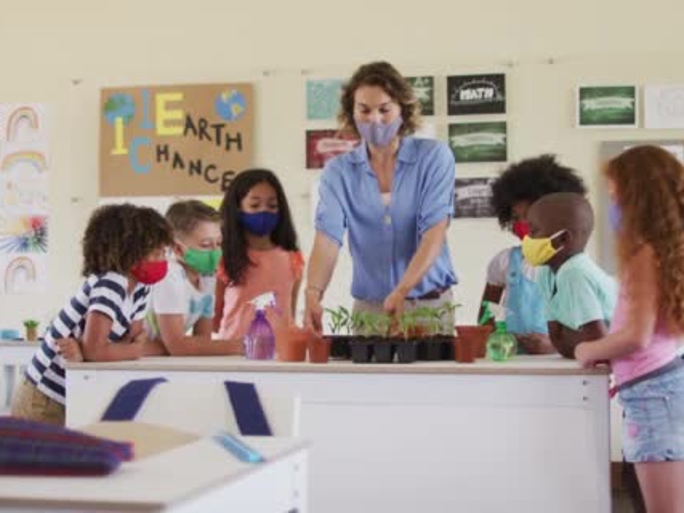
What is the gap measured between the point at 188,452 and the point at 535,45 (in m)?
4.04

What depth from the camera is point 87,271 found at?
299 cm

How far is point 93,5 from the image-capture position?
18.6ft

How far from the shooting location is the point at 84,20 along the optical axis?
5672 mm

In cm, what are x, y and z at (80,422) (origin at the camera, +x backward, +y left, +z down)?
(-275, 63, 40)

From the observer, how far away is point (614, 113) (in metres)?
5.12

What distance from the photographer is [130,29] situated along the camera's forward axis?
5.61 m

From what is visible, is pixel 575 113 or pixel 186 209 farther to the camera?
pixel 575 113

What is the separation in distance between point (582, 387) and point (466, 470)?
0.35 meters

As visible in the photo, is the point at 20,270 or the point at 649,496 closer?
the point at 649,496

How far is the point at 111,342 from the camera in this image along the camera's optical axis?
2.98 m

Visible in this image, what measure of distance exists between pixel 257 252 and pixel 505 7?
7.53ft

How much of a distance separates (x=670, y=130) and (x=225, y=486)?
4.13m

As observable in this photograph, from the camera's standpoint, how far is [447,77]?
528 cm

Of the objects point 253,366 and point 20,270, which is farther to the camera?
point 20,270

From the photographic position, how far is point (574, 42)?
5.20 m

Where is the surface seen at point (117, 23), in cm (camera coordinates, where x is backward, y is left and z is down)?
(-563, 110, -114)

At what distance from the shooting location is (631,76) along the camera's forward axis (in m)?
5.13

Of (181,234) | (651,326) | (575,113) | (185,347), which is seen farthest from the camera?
(575,113)

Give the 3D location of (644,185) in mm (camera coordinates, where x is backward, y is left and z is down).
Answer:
(-2492, -667, -157)

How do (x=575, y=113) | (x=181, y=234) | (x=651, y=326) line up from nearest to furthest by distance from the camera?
1. (x=651, y=326)
2. (x=181, y=234)
3. (x=575, y=113)

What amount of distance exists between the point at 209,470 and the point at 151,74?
4368mm

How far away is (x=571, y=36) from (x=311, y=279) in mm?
2482
